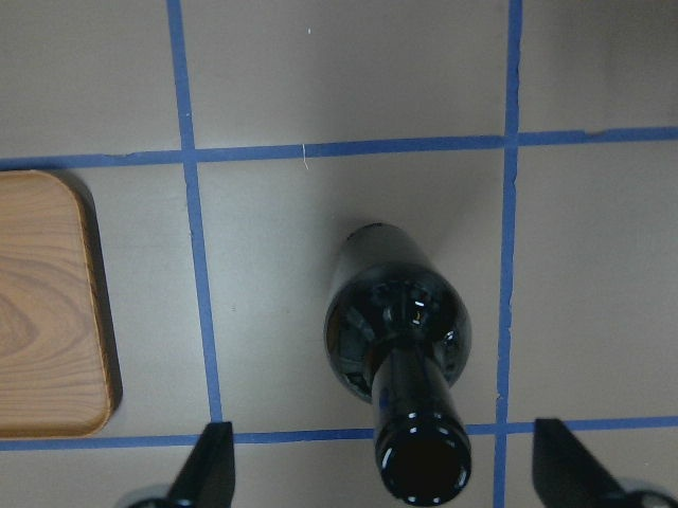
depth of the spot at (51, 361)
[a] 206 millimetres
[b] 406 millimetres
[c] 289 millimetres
b
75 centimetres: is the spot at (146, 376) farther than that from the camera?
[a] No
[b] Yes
a
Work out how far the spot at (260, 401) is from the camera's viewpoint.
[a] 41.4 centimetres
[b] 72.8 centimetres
a
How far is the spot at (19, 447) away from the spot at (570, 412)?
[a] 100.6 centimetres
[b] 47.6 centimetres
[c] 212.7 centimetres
b
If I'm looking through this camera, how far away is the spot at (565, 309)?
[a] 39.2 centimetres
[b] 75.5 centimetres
a
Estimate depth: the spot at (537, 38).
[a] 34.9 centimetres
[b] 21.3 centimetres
a
